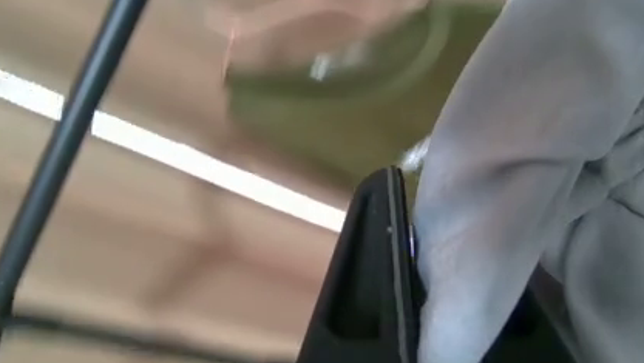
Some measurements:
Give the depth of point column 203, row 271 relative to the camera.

I'd say 29.0 inches.

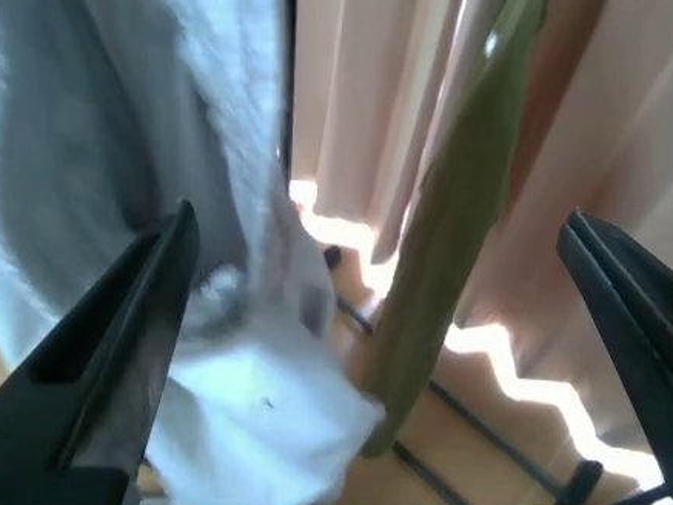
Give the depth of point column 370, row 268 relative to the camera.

I'd say 47.1 inches.

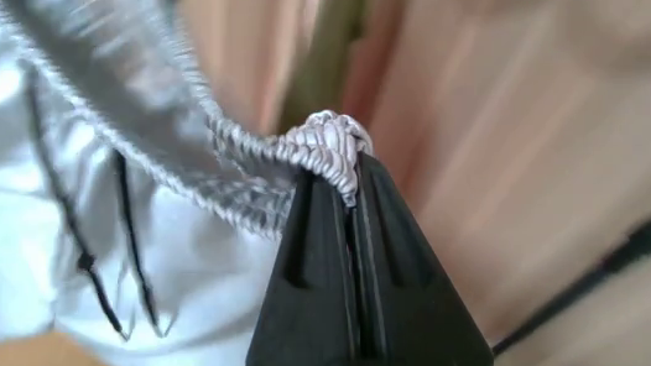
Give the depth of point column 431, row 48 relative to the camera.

I'd say 26.0 inches.

